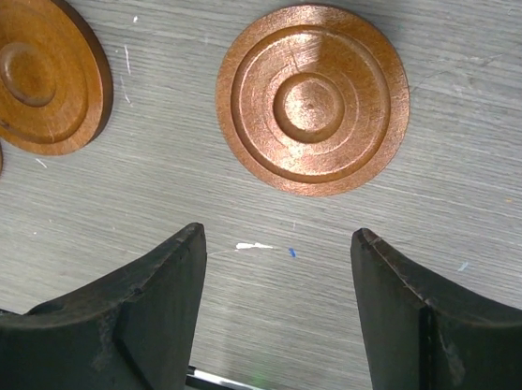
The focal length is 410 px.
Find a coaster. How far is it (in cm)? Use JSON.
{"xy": [311, 85], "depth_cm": 22.6}
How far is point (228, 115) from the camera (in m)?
0.239
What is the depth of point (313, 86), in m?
0.226
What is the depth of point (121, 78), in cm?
25.4
